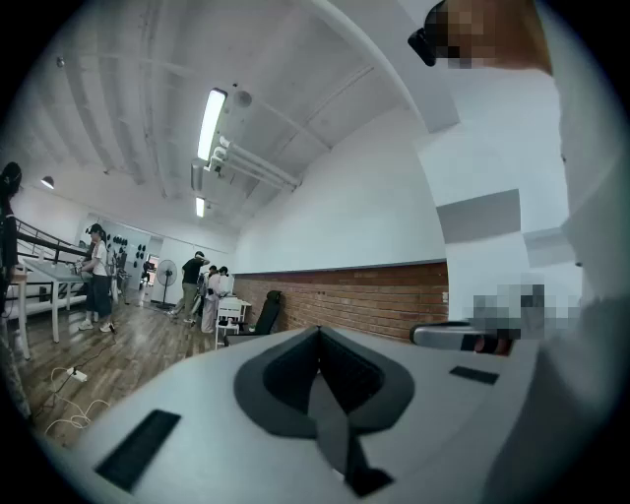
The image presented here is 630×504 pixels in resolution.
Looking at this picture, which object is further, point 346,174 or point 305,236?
point 305,236

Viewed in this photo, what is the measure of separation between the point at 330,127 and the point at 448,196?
1684mm

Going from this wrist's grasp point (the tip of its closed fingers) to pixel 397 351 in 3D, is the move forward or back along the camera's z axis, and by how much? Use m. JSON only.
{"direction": "back", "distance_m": 0.043}

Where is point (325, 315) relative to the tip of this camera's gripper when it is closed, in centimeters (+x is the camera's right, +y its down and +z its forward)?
(8.5, 55.9, 126.7)

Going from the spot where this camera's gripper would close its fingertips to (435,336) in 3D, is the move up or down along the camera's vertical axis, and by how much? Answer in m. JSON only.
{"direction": "down", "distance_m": 0.032}

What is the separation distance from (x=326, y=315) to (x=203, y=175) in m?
2.940

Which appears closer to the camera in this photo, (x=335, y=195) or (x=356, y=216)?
(x=356, y=216)

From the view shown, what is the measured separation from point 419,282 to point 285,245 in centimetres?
163.8

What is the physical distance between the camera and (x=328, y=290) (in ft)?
4.691

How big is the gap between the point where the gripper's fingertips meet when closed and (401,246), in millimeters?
928

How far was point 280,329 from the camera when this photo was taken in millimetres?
1898

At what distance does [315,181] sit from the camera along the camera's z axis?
186.5 centimetres

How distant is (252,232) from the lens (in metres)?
3.643

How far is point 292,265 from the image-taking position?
69.82 inches

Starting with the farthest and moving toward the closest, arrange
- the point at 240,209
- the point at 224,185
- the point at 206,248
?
the point at 206,248 → the point at 240,209 → the point at 224,185

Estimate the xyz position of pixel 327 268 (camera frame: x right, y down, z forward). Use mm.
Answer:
(103, 141, 1326)

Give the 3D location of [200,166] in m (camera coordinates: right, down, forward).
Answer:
(-1.824, -1.359, 1.801)

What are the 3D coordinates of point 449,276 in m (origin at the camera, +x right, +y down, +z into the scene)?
(0.655, 0.115, 0.580)

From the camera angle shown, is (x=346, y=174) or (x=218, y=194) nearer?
(x=346, y=174)

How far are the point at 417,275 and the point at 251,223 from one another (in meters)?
4.109

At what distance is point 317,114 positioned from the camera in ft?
4.492

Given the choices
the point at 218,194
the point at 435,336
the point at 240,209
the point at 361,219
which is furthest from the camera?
the point at 240,209

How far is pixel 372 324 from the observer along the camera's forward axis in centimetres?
100.7

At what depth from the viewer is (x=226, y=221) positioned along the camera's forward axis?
14.816 ft

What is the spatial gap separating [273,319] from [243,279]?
2.594m

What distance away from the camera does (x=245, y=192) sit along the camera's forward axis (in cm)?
302.0

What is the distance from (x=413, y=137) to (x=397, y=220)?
0.755m
